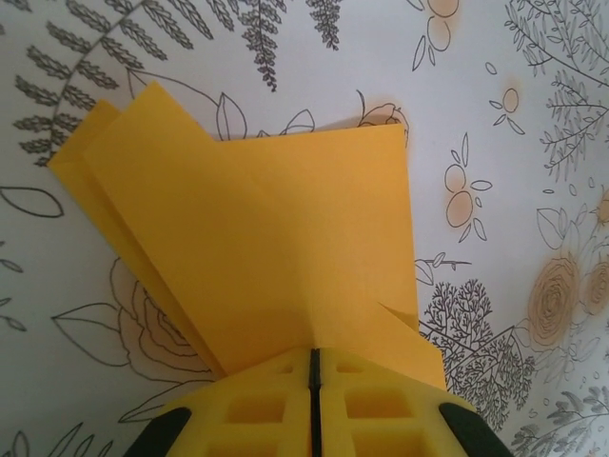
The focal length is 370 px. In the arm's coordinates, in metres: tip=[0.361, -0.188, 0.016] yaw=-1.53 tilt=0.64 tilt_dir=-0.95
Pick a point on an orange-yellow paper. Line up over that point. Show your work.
Orange-yellow paper: pixel (278, 238)
Where the gripper would land: (310, 361)
Error right in the image: about -0.010 m
Error up in the image: about 0.032 m
Image right, in the arm's axes = (cos(yaw), sin(yaw)) = (cos(-1.53), sin(-1.53)) = (0.041, -0.999)
Image up, in the arm's axes = (-sin(yaw), cos(yaw)) = (0.999, 0.041)
Move = error right * image right + error up * image up = -0.010 * (0.041, -0.999) + 0.032 * (0.999, 0.041) = (0.032, 0.011) m
Target = tip + move = (0.361, -0.188) + (0.032, 0.011) = (0.393, -0.177) m
Length of the move = sqrt(0.032^2 + 0.011^2) = 0.034 m
Lined up already (within 0.02 m)? 0.034 >= 0.02, so no
